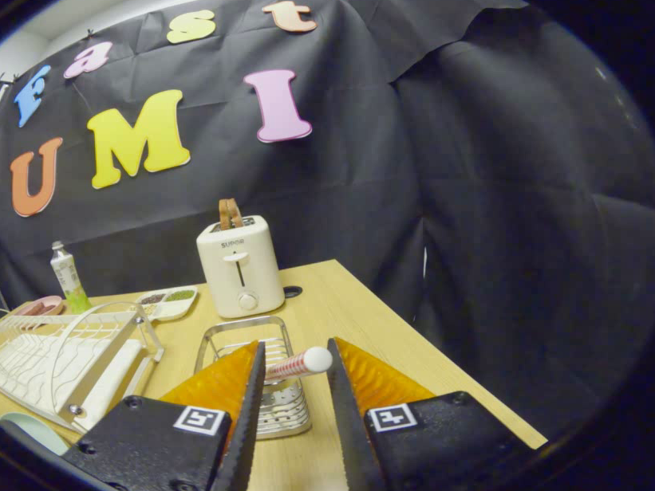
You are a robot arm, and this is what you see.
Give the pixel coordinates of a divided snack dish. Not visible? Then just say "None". [167, 300]
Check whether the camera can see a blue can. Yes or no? No
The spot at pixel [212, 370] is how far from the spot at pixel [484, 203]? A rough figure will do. 63cm
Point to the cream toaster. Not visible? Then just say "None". [240, 267]
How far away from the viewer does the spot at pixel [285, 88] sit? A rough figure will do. 59cm
